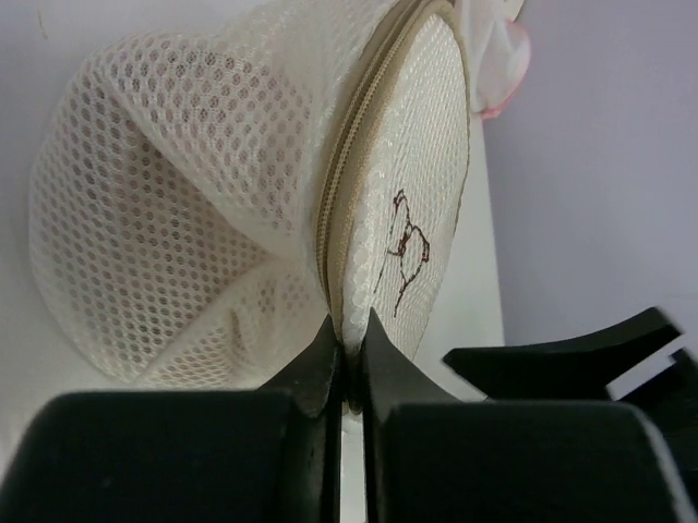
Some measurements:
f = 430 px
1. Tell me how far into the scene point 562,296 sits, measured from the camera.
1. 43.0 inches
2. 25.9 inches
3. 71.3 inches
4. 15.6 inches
2
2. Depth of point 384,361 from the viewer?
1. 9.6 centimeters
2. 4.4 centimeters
1
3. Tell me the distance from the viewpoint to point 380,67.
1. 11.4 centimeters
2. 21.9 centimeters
1
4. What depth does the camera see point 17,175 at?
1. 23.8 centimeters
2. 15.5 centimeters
2
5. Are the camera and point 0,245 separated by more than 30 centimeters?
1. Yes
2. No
2
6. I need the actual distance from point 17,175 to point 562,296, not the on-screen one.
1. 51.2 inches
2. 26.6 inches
2
